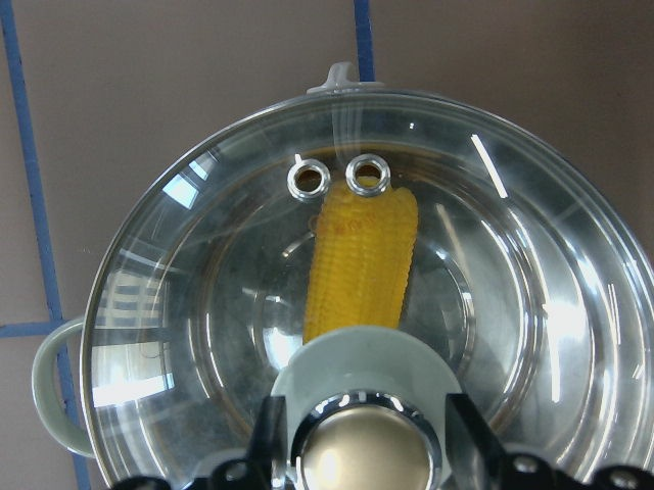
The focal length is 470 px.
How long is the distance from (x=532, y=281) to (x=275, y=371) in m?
0.158

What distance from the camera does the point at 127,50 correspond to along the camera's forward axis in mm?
318

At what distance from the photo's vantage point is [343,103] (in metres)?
0.197

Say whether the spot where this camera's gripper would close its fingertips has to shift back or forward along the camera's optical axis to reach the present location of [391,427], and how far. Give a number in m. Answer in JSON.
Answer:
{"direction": "back", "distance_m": 0.021}

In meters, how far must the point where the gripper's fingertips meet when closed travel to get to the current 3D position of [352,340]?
0.027

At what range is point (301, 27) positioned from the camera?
30.8 centimetres

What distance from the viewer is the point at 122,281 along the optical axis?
20.2cm

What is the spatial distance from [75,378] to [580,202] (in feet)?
1.161

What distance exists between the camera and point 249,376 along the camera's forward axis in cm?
28.1

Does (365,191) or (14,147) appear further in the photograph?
(14,147)

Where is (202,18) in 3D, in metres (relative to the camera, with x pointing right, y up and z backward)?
(-0.086, 0.148, -0.312)

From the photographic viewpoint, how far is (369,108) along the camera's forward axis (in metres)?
0.199

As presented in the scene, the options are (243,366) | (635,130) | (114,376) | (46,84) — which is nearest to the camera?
(114,376)

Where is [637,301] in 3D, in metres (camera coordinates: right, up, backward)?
(0.122, -0.024, -0.190)

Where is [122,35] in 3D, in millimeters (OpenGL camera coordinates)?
(-142, 139, -317)

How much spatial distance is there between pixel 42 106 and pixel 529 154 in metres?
0.317

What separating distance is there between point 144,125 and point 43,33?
9.3 centimetres

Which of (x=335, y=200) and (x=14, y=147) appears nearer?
(x=335, y=200)

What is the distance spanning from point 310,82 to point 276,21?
4.4cm

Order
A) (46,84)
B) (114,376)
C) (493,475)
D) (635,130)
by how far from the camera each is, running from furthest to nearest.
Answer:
(46,84)
(635,130)
(114,376)
(493,475)

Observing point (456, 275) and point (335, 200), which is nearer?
point (335, 200)

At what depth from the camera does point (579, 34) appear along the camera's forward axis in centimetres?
29.8

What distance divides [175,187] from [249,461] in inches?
4.81

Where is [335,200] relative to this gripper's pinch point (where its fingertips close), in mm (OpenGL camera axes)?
(-10, 81, -74)

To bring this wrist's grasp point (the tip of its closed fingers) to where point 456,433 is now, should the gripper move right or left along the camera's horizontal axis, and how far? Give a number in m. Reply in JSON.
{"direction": "right", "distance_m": 0.023}

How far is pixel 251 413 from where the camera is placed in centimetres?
27.4

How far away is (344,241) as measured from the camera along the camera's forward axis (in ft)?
0.757
